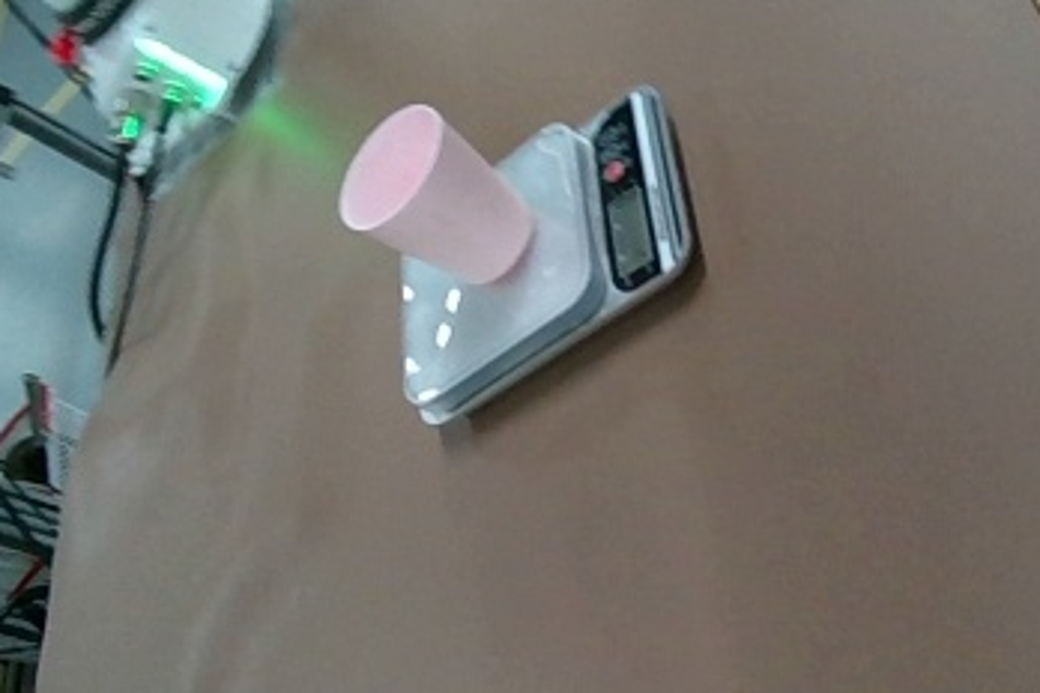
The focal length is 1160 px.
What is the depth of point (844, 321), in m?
0.54
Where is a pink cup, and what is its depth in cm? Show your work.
Location: (422, 189)
Edge pixels: (360, 152), (529, 236)
Size in the image = sqrt((529 - 360)**2 + (236 - 152)**2) = 189 px
True size ~ 10.1 cm
Distance = focal length * true size / size in the image = 1160 * 10.1 / 189 = 62.0 cm
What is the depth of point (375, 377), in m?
0.78
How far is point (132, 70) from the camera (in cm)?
107.8
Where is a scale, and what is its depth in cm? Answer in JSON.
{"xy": [602, 186], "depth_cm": 66.0}
